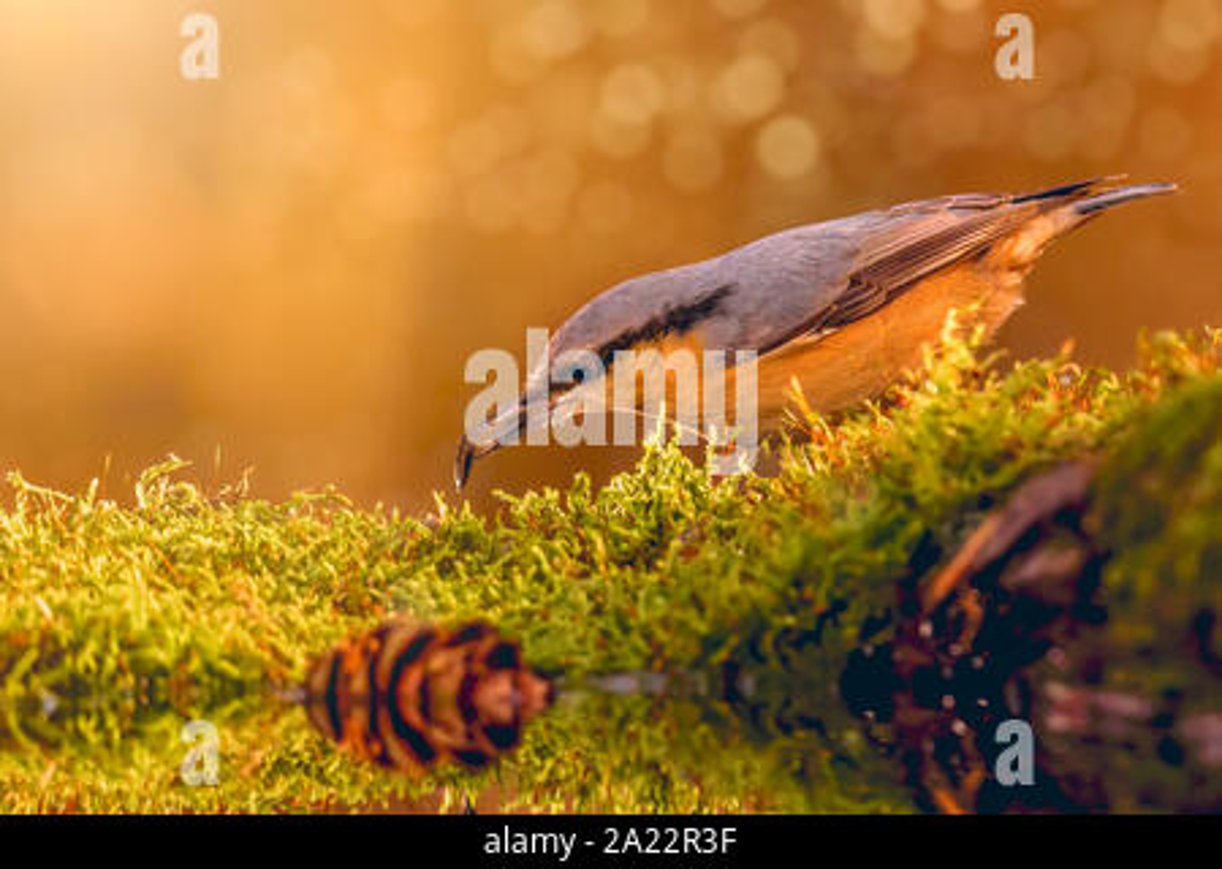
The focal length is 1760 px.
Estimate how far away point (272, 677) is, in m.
0.21
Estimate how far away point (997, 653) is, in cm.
20.5
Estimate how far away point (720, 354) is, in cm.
30.0
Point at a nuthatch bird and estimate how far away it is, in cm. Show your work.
Pixel: (824, 297)
Opposite edges: (460, 444), (1171, 188)
Size in the image = sqrt((1171 - 460)^2 + (444 - 188)^2) = 756 px
Actual size: about 13.5 cm
Depth = focal length * actual size / size in the image = 1760 * 13.5 / 756 = 31.4 cm
